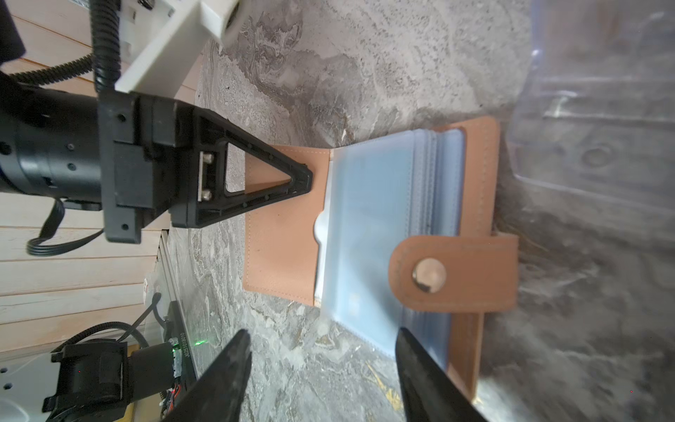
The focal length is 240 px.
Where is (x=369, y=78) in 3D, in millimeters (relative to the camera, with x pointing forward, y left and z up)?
(150, -29, 77)

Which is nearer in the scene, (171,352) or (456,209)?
(456,209)

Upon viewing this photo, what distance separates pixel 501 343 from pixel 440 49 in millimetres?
127

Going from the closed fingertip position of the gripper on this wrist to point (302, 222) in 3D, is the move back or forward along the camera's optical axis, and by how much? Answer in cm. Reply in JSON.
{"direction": "forward", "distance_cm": 6.7}

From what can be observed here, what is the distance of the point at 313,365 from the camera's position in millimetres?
166

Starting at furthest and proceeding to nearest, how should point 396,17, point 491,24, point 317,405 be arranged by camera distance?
1. point 317,405
2. point 396,17
3. point 491,24

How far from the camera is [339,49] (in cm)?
17.2

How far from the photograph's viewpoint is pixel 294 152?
0.531ft

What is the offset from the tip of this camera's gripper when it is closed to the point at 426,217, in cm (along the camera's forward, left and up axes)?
(0.9, -4.5, 4.7)

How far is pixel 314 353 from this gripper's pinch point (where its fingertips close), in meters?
0.085

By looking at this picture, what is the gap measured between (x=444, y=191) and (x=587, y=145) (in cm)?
4.5

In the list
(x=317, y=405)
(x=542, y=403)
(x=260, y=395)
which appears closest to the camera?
(x=542, y=403)

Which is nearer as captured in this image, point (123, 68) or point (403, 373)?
point (403, 373)

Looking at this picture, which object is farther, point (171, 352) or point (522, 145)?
point (171, 352)

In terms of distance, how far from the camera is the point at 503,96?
0.098 metres

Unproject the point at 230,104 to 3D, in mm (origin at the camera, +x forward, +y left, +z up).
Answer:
(315, 124, 128)

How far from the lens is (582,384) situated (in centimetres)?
7.7

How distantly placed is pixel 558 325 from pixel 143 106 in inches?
7.04

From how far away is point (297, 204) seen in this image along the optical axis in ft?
0.533

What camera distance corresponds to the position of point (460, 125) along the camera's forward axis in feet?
0.343

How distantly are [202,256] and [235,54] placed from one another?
0.878 ft

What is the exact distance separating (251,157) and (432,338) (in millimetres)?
136

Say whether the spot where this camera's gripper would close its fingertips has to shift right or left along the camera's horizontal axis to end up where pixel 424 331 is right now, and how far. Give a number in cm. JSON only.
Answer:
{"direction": "right", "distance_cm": 4.2}

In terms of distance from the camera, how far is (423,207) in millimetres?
104

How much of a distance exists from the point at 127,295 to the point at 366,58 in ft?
2.428

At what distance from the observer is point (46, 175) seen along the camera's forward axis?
0.382 feet

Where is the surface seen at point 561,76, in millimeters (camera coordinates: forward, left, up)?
(86, -87, 44)
